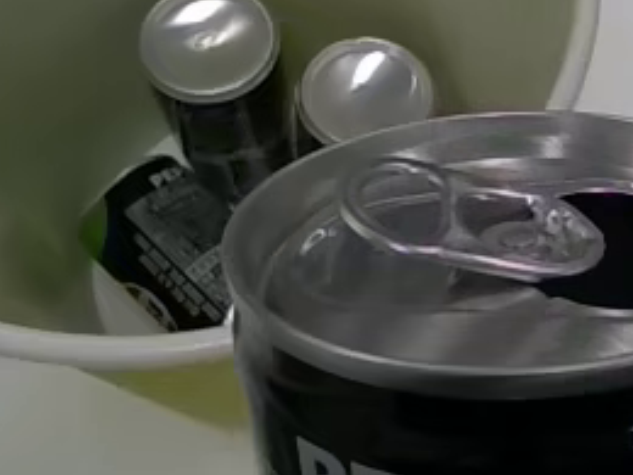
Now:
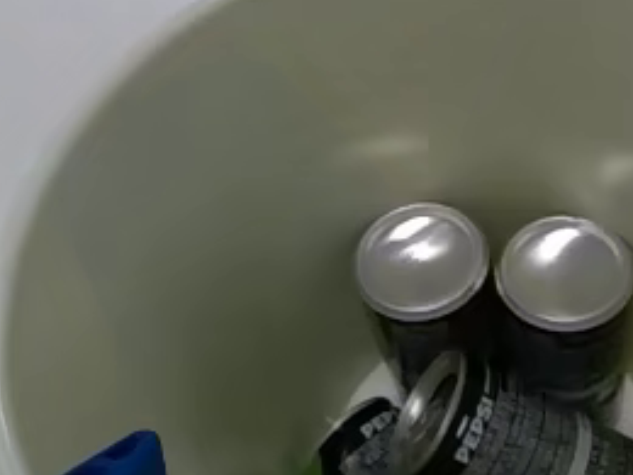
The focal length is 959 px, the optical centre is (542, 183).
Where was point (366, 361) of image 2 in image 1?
[151, 133]
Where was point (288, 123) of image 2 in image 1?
out of view
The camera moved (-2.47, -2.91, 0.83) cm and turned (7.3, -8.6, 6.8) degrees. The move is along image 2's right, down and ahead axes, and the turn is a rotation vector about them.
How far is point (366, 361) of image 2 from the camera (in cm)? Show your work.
Match in image 1: (151, 133)
Lens distortion: small
With the camera's turn undone = (151, 133) rotated by (-7.3, 8.6, -6.8) degrees = (313, 291)
Disparity in y = 291 - 361 = -70 px
Pixels from centre = 291 - 183 = 108 px
Depth = (focal length · move down - pixels from centre · move ahead) / disparity = (959 · (-2.91) - 108 · 0.83) / (-70) = (-2790.69 - 89.64) / (-70) = -2880.33 / (-70) = 41.1 cm
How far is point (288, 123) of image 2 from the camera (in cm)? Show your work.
Match in image 1: out of view, so can't triangulate
Depth ≈ 31.2 cm
